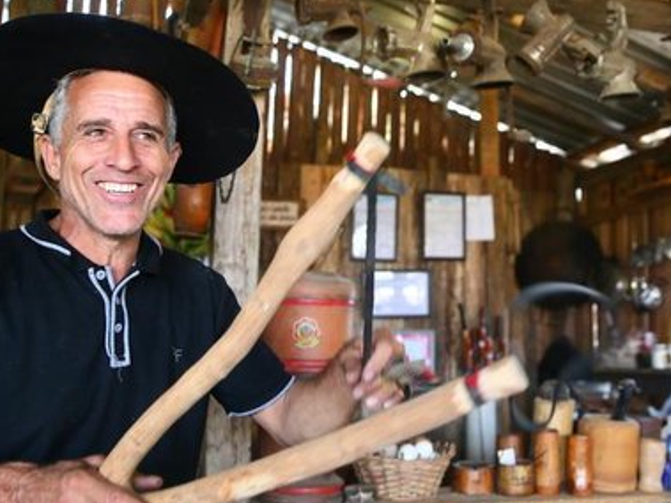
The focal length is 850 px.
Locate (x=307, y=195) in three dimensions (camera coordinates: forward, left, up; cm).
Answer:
(689, 22, 45)

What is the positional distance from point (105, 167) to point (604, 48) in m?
2.59

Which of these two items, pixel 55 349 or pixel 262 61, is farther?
pixel 262 61

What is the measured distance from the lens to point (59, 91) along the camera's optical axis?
1.91 meters

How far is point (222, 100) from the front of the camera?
2036mm

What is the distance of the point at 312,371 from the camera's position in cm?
296

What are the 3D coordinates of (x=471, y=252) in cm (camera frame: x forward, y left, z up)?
(702, -114, -1)

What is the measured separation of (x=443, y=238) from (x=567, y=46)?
3.39 meters

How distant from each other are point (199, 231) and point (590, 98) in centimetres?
549

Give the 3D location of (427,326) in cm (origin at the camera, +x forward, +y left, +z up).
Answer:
(689, -76, -61)

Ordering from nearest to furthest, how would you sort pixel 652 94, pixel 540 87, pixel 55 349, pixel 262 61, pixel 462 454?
pixel 55 349
pixel 262 61
pixel 462 454
pixel 652 94
pixel 540 87

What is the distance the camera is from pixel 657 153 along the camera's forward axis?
856cm

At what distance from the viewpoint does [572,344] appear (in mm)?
8787

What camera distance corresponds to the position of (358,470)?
10.6ft

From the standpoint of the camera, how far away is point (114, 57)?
6.10ft

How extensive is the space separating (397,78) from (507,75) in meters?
0.46

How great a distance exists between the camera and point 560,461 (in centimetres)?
333

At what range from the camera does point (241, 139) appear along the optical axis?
7.14ft

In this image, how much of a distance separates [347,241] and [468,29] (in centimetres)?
310

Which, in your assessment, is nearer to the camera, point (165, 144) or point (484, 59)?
point (165, 144)

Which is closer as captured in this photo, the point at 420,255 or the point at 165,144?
the point at 165,144

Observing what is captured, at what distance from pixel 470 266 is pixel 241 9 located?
4234mm

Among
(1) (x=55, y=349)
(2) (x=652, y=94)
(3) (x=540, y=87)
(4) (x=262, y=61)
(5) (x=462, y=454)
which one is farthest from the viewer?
(3) (x=540, y=87)
